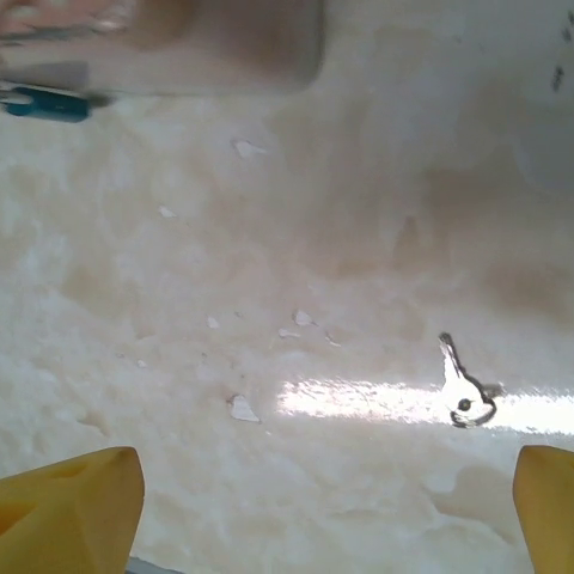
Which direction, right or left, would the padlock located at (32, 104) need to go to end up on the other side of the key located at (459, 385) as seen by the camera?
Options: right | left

right

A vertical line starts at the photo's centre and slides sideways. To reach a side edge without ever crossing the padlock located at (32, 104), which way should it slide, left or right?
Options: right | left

right

